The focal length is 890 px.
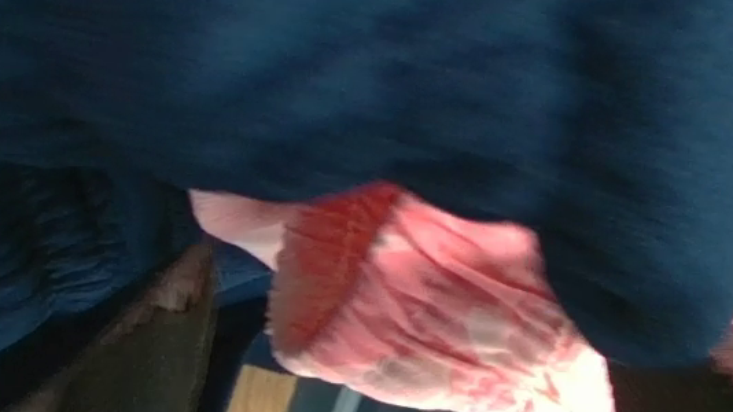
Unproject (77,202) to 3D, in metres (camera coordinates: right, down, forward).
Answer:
(-0.045, -0.001, 0.142)

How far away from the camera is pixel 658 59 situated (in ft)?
0.231

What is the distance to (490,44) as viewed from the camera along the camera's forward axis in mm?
73

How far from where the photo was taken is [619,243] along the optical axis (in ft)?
0.250

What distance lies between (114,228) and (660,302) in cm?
9.6

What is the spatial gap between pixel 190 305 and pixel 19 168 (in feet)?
0.105

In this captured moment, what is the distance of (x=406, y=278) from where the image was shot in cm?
11.7

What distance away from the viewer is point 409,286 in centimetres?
11.8

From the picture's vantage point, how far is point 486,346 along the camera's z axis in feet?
0.399

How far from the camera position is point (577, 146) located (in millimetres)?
75

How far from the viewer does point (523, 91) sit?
0.074 metres

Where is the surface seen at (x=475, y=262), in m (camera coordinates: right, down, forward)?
(0.014, 0.007, 0.117)

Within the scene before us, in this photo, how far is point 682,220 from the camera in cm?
7.4

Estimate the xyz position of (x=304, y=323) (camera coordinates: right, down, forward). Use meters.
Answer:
(-0.009, 0.016, 0.126)

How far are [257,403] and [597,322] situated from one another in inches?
8.39

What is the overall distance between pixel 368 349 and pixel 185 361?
3.0cm
